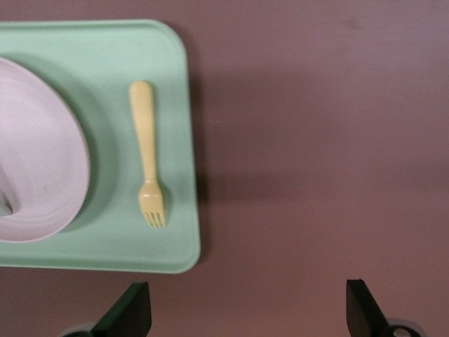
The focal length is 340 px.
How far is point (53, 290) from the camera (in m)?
0.414
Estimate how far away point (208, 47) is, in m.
0.310
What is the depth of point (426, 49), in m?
0.295
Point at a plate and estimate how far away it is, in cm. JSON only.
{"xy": [35, 171], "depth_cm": 36.1}
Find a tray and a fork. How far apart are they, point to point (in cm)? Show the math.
Tray: pixel (173, 59), depth ≈ 31.3 cm
Fork: pixel (148, 155), depth ≈ 34.0 cm
Gap across the image ≈ 9.6 cm
Depth gap = 34.0 - 31.3 = 2.7 cm
Straight-line distance = √(gap across the image² + depth gap²) = √(9.6² + 2.7²) = 10.0 cm
